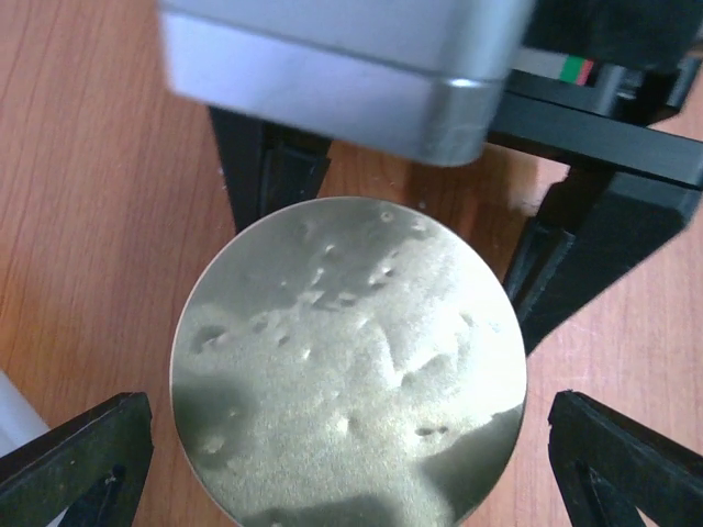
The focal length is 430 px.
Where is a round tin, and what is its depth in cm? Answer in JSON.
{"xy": [352, 362], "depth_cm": 10.0}
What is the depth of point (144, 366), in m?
0.169
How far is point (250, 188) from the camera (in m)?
0.123
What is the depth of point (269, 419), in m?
0.098
